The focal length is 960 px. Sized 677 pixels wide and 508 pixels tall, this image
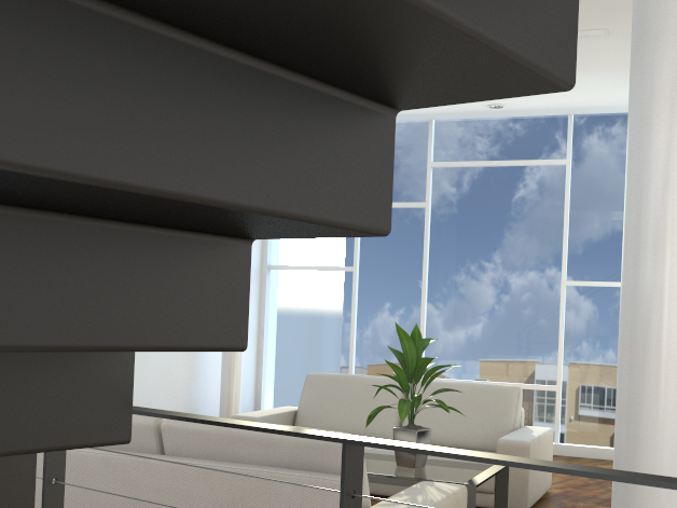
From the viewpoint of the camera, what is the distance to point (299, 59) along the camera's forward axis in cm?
105

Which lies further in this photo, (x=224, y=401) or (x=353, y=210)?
(x=224, y=401)

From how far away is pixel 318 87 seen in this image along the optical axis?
3.77ft

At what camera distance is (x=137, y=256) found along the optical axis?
1236 mm

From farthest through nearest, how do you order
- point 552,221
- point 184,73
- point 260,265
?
point 260,265, point 552,221, point 184,73

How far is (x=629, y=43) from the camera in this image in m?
5.18

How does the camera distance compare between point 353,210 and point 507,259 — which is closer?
point 353,210

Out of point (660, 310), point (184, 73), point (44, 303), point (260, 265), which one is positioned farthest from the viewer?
point (260, 265)

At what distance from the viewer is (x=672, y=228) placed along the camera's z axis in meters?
1.74

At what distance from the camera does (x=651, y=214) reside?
1.75 meters

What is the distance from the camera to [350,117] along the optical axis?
3.95 ft

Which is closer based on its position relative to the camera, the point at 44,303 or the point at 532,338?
the point at 44,303

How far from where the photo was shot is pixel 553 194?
22.7 ft

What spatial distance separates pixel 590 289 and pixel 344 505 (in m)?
5.70

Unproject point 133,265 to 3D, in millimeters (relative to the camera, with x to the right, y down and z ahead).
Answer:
(-266, 15, 1230)

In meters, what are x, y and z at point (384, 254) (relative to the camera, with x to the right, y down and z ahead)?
(0.35, 0.00, 7.31)

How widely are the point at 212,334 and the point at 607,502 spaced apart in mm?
4086

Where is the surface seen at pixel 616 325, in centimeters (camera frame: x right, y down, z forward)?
(193, 50, 671)

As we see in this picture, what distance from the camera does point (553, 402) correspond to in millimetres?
6801

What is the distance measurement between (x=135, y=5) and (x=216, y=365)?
6.10 metres

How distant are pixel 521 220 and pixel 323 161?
19.6ft

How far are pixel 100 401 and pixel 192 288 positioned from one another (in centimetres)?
31

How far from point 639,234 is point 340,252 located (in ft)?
18.7
